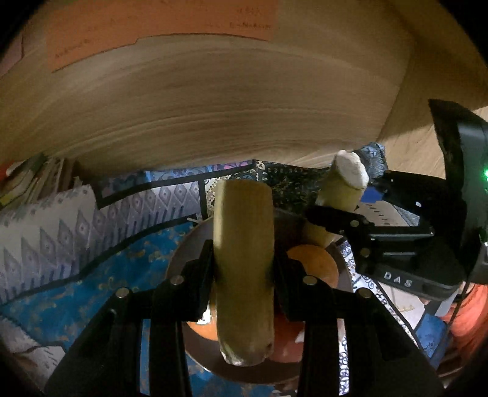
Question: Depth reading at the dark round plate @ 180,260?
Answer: ~16.9 cm

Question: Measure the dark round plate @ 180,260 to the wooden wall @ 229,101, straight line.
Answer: ~16.2 cm

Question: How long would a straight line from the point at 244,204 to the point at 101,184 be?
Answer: ~11.6 cm

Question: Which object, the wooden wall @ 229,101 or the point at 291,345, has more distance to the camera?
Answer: the wooden wall @ 229,101

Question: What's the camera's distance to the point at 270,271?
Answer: ~9.5 cm

